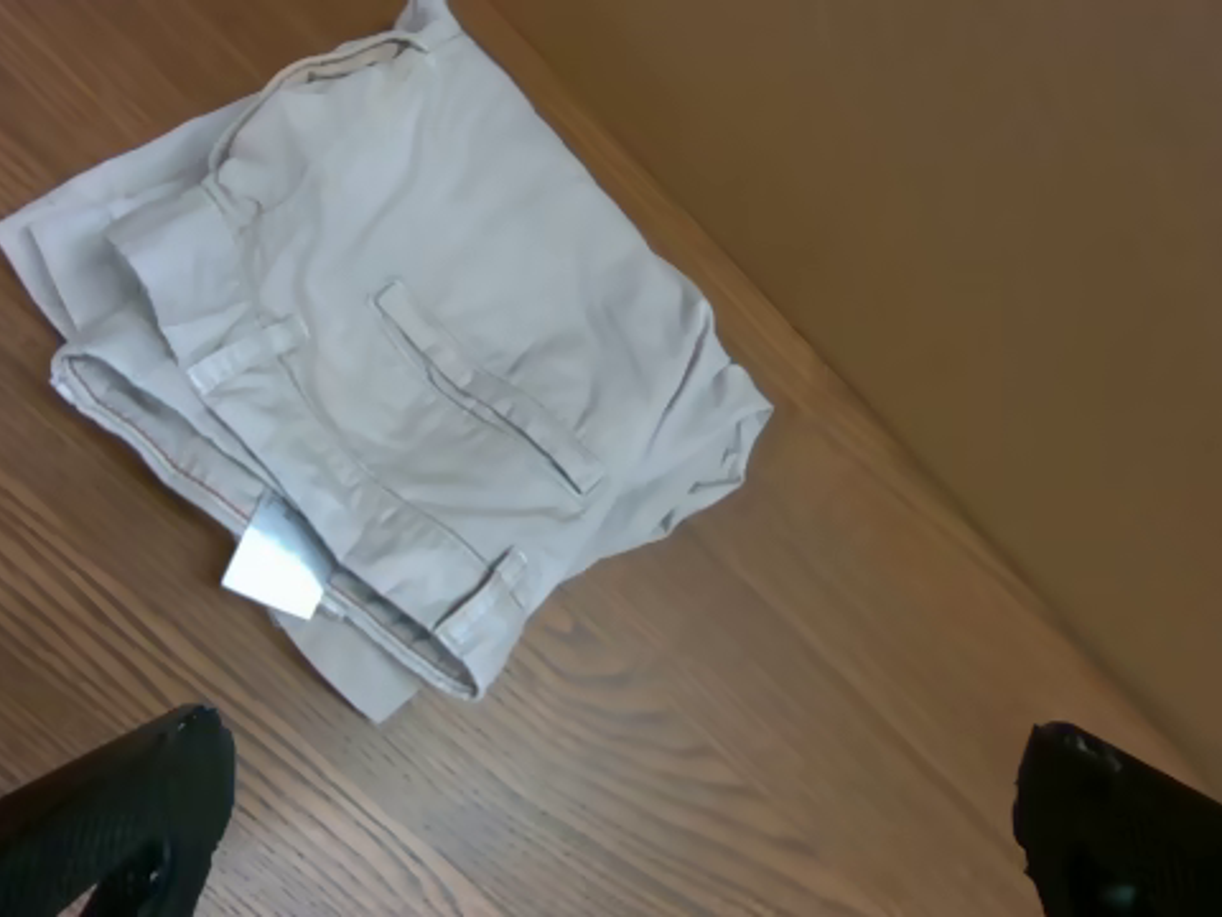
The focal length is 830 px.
Input: For this photo, is the white label or the khaki shorts closer to the camera?
Output: the white label
Input: I'd like to know the distance between the khaki shorts at column 398, row 383 and the white label at column 276, row 566.
Output: 99 mm
Input: Looking at the white label, how wide is it?
Output: 35 mm
